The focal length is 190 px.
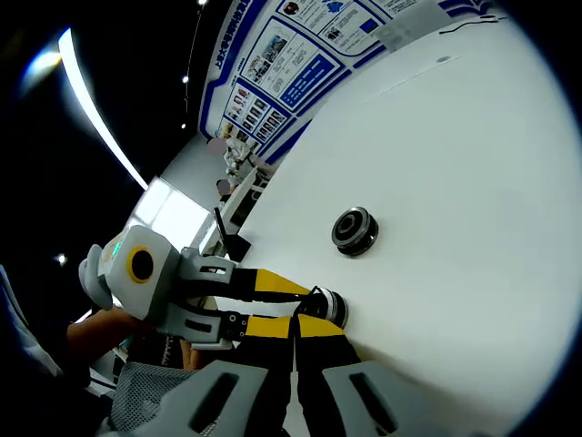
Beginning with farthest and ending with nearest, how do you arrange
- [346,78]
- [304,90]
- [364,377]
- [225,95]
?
1. [225,95]
2. [304,90]
3. [346,78]
4. [364,377]

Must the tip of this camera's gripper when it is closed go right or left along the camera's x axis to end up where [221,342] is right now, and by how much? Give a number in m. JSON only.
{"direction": "left", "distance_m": 0.058}

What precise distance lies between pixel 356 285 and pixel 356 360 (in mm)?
87

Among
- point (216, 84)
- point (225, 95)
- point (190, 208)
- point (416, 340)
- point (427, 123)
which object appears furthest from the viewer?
point (190, 208)

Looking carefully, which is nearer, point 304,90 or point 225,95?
point 304,90

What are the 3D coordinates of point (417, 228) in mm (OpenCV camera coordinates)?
(93, 2, 124)

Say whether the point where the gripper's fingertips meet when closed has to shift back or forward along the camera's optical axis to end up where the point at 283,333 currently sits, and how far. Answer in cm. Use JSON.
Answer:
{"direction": "back", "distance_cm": 4.5}

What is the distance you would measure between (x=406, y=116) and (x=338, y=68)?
85.71 inches

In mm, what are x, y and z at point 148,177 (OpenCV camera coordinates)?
(-3279, -1080, 3318)

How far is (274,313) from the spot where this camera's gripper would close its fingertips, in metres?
0.10

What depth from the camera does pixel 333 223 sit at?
22.4cm

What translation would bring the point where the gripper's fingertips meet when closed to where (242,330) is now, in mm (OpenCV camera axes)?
(-43, 16, -1)

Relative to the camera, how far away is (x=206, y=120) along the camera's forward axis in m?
3.43

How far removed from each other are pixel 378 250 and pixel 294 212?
213 millimetres

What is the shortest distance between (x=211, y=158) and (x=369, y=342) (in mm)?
4730

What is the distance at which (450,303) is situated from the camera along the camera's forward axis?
7.5cm

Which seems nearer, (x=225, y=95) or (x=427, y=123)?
(x=427, y=123)

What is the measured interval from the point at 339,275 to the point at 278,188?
0.42 m

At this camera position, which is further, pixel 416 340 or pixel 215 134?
pixel 215 134

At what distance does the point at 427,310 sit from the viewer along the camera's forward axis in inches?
3.35

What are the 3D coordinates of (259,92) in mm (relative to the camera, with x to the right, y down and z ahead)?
(-529, -2002, 2375)

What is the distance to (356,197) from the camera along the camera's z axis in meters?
0.21

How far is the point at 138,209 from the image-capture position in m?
3.17

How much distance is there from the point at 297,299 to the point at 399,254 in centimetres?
8.6

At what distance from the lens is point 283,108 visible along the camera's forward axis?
2542mm

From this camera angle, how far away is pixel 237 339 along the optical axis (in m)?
0.12

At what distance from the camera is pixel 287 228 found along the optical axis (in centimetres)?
32.6
